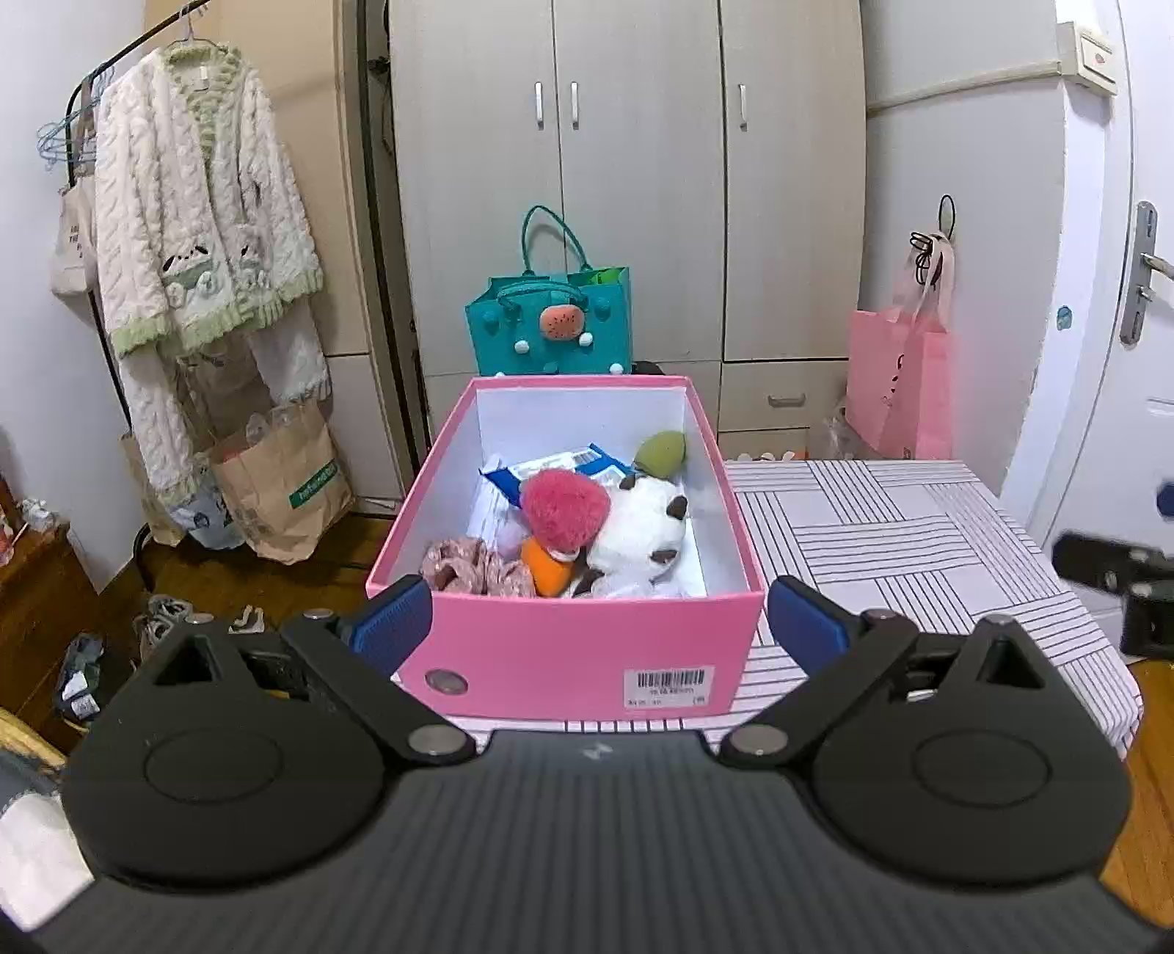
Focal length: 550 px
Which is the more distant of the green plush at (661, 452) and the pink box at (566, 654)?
The green plush sits farther back.
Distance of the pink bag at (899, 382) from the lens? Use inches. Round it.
Somewhere near 35 inches.
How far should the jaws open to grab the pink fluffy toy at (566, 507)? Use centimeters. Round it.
It measures about 6 centimeters.
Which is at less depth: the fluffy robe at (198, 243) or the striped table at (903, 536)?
the striped table
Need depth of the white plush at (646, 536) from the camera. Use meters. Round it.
Maybe 0.38 meters.
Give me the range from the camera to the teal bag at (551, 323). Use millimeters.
I'd estimate 959 millimeters.
